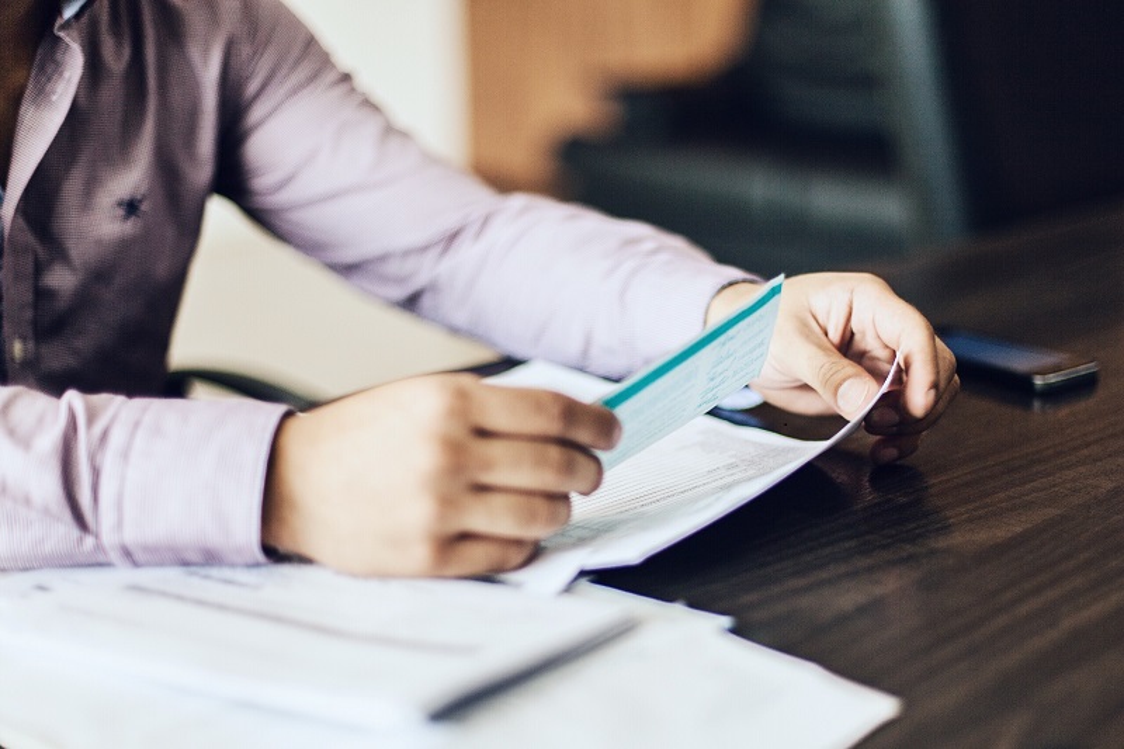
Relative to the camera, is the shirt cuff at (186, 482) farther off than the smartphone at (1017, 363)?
Nope.
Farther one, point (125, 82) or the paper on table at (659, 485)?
Point (125, 82).
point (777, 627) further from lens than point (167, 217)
Nope.
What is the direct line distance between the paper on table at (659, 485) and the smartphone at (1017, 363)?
27.0 centimeters.
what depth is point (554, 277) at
111.5 centimeters.
